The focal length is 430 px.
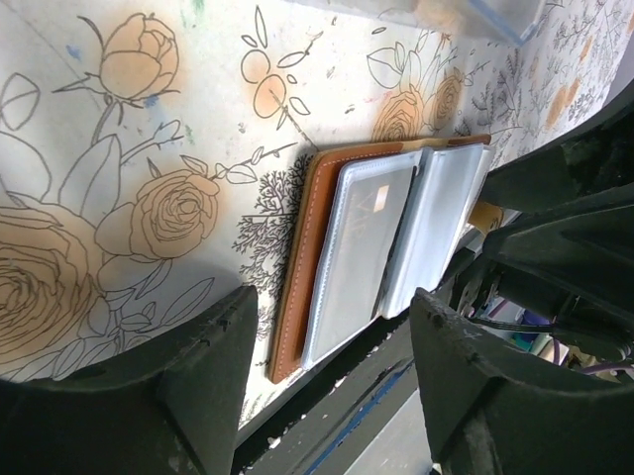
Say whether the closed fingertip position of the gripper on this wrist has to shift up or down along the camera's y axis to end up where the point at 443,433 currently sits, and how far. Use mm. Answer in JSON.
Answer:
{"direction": "down", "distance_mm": 27}

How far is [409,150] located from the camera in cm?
18.4

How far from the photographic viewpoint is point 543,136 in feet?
1.212

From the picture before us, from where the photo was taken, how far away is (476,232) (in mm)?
335

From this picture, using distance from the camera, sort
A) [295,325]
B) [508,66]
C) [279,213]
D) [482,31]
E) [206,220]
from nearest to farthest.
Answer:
[206,220] → [279,213] → [295,325] → [482,31] → [508,66]

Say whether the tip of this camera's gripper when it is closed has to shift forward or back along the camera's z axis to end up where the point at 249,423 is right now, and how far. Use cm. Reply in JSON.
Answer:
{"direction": "forward", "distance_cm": 5.0}

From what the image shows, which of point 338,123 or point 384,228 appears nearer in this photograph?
point 338,123

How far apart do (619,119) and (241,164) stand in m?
0.210

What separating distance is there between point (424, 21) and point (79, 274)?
0.488 ft

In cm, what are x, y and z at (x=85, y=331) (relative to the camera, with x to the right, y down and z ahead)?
(-5.9, 2.4, 11.0)

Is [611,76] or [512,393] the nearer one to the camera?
[512,393]

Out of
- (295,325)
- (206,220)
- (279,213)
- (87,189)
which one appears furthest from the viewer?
(295,325)

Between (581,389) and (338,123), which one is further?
(338,123)

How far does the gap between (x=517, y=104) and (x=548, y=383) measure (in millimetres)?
266

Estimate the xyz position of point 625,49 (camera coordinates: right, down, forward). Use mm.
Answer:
(381, -232, 505)

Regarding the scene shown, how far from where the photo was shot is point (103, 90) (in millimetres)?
90

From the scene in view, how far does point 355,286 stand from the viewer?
0.193 m

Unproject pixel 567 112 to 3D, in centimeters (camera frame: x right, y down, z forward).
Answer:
(24.3, -12.1, 40.0)

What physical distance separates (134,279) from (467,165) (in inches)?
6.87

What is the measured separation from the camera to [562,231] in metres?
0.184

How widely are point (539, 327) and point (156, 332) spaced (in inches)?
13.79

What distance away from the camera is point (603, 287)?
18.9cm

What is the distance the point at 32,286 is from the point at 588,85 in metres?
0.501

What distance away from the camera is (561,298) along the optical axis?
0.355 meters

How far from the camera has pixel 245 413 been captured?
0.185m

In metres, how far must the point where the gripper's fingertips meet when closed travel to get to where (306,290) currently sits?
0.020

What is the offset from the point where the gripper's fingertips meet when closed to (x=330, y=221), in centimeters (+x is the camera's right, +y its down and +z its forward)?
(0.1, -2.6, 0.8)
